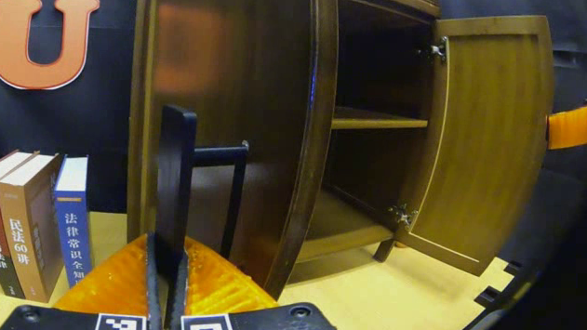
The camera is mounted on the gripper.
Q: how far behind the spot at x=111, y=320, depth-wise, is the spot at x=9, y=270 in centimeters?
A: 21.3
Q: If I'm looking through this camera, how far away is the spot at x=386, y=276 in centimeters?
A: 64.4
Q: Which is further into the scene, the spot at x=25, y=232 or the spot at x=133, y=33?
A: spot at x=133, y=33
Q: At what distance from the camera does the spot at x=84, y=141 appear in centimeters?
A: 65.3
Q: Let me know the depth of the spot at x=24, y=207. Answer in centimeters.
A: 26.1
Q: Quick check: how far is the spot at x=9, y=270 from the spot at x=111, y=320 in centimeters?
A: 43.8
